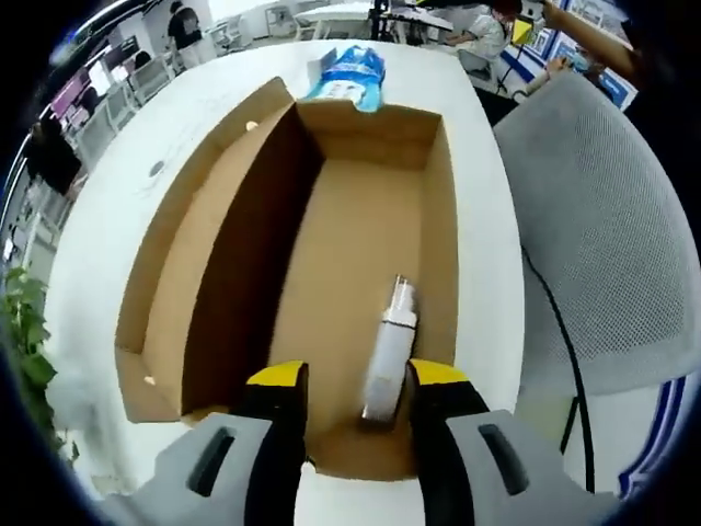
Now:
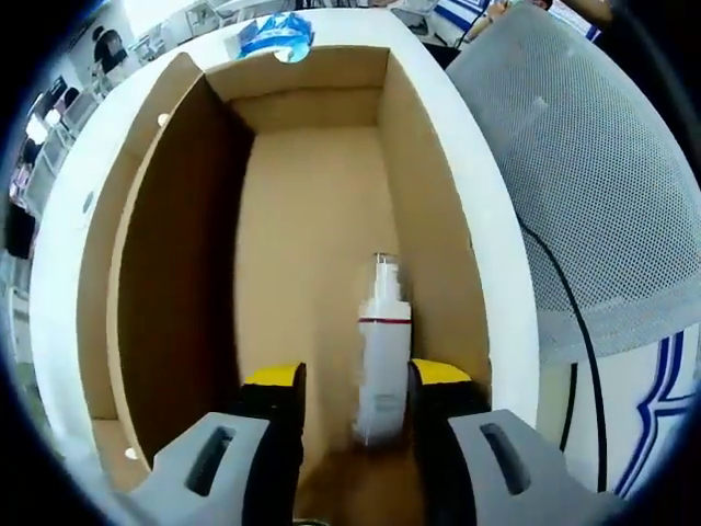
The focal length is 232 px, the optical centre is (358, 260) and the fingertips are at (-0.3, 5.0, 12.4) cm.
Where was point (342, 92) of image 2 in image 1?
[399, 142]
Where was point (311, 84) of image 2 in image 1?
[376, 131]
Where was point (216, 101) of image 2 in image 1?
[299, 126]
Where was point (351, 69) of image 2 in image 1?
[408, 126]
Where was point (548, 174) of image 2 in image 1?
[566, 230]
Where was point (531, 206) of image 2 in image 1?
[546, 257]
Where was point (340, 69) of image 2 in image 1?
[399, 124]
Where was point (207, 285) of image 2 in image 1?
[266, 269]
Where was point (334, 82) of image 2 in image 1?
[394, 134]
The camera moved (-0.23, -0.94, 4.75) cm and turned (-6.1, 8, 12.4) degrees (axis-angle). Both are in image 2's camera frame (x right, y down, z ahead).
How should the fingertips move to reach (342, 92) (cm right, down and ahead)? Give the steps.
In image 1: (399, 142)
Lens distortion: too large to triangulate
Depth ~ 16.1 cm
Right of the camera ~ -1.4 cm
Down from the camera ~ -14.4 cm
Offset = (right, down, depth) - fingertips = (-1.4, -14.4, 16.1) - (-0.3, 5.0, 12.4) = (-1.1, -19.4, 3.7) cm
Would the fingertips close on that exact spot? no
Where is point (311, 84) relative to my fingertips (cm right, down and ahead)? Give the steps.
In image 1: (376, 131)
Lens distortion: too large to triangulate
Depth ~ 14.8 cm
Right of the camera ~ -3.9 cm
Down from the camera ~ -14.5 cm
Offset = (right, down, depth) - fingertips = (-3.9, -14.5, 14.8) - (-0.3, 5.0, 12.4) = (-3.6, -19.5, 2.4) cm
Would the fingertips close on that exact spot? no
